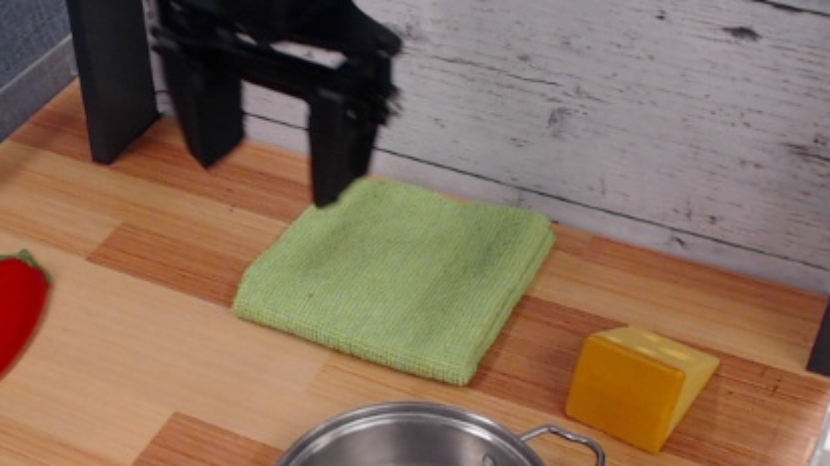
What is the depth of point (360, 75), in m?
0.411
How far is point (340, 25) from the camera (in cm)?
41.2
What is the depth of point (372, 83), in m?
0.411
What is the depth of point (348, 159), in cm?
42.8
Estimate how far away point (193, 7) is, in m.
0.427
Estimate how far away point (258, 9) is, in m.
0.408
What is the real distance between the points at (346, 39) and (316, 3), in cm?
2.4
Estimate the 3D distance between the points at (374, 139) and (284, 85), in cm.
3.8
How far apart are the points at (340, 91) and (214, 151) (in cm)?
8.0
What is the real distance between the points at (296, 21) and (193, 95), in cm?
5.5
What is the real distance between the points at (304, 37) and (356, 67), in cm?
2.0
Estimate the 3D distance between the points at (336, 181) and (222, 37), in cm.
7.0
